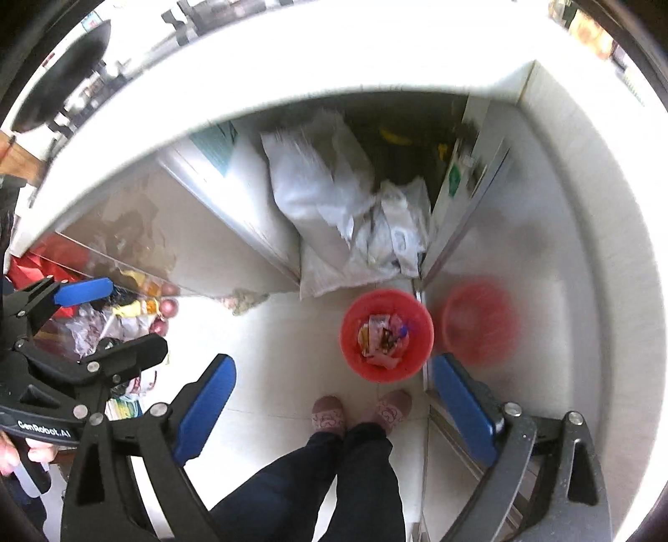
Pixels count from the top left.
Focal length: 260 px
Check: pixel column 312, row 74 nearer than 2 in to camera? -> no
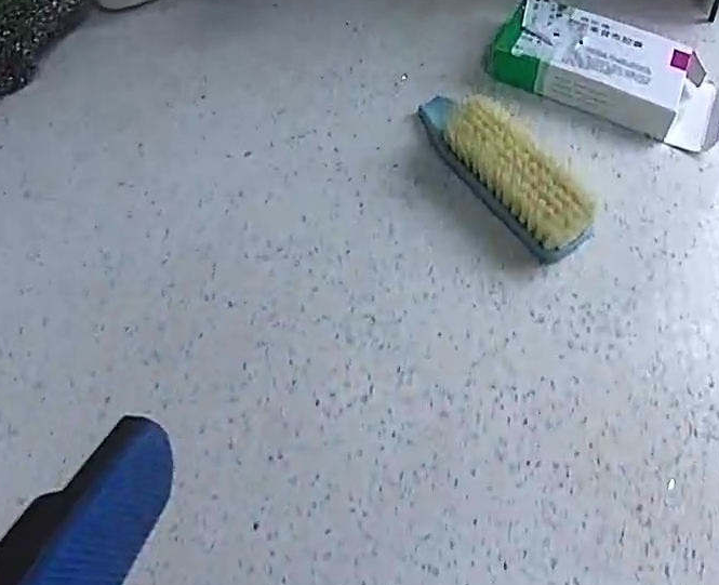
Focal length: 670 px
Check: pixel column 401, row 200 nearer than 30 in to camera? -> yes
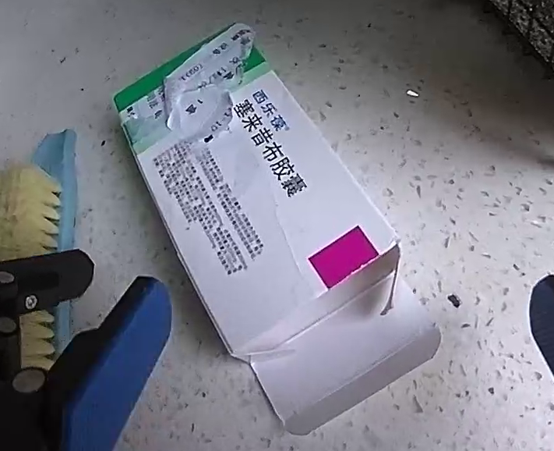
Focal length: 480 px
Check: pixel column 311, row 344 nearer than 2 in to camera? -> no
